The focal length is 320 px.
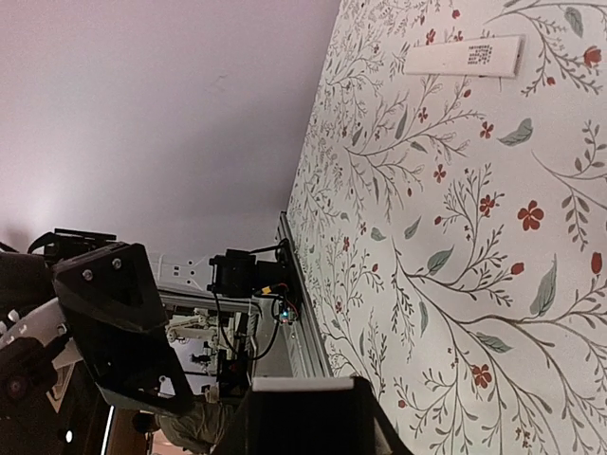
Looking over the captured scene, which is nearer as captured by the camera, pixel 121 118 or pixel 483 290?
pixel 483 290

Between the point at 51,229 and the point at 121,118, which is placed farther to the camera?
the point at 51,229

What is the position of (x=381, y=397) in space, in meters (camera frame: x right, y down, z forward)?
(0.068, 0.154, 0.256)

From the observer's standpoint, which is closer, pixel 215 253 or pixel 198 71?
pixel 198 71

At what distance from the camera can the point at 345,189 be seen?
0.414m

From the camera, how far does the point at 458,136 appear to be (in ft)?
0.690

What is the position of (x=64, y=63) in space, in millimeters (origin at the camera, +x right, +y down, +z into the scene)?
(-547, -370, 528)

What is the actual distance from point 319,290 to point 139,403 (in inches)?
12.54

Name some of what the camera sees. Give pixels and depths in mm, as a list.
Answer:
- strip (465, 55): 201 mm
- remote control (303, 384): 86 mm

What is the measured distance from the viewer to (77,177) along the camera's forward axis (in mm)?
667

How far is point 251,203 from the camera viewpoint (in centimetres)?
77.5

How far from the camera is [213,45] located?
58.8cm

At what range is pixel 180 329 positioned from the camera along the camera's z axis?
4.565ft

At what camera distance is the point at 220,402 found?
2841 mm

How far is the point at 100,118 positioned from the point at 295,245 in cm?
53.5

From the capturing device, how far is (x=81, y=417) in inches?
120.96

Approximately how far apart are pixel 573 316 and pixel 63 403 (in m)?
4.718

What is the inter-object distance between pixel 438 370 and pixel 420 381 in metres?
0.023
